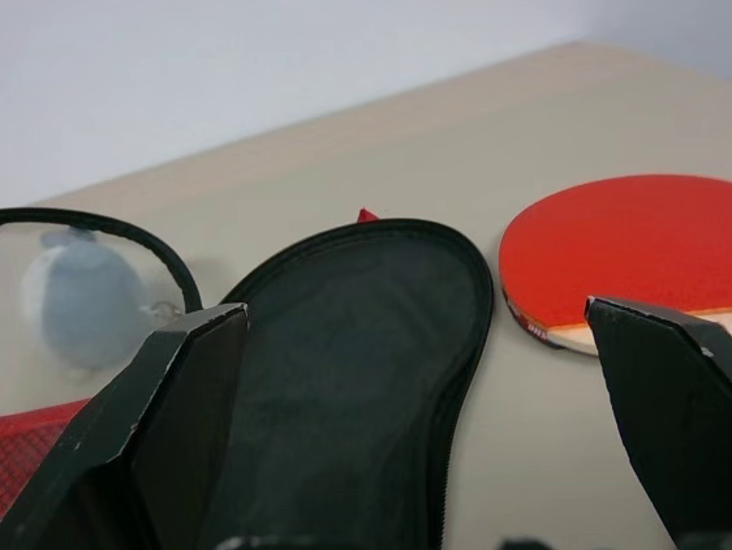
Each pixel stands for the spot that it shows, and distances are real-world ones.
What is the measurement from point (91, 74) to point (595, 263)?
0.605 metres

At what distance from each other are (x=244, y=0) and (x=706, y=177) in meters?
0.505

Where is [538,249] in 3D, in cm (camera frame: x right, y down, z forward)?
(9.3, -1.4, 27.7)

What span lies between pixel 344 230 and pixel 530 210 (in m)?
0.123

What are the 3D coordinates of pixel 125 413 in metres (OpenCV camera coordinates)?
(-0.029, 0.017, 0.062)

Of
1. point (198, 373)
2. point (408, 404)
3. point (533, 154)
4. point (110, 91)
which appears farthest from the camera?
point (110, 91)

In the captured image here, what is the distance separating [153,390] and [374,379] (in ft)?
0.622

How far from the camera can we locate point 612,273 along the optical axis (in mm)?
248

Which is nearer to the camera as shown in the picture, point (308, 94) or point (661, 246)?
point (661, 246)

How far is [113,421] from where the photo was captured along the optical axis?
6.1 cm

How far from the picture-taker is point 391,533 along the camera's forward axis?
0.613 feet

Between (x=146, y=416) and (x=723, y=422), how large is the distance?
0.073 metres

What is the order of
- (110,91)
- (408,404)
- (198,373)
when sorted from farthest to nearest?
(110,91), (408,404), (198,373)

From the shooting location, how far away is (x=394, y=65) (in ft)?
2.070

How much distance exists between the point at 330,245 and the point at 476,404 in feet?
0.549

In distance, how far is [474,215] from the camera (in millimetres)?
333

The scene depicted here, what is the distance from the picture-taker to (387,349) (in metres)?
0.262

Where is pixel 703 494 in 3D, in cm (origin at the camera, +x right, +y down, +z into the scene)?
(4.6, 3.0, 7.1)

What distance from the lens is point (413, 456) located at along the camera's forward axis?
0.209 meters

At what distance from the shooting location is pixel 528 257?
274mm

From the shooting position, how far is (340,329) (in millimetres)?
284

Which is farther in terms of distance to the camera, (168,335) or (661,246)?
(661,246)

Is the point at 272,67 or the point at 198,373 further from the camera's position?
the point at 272,67
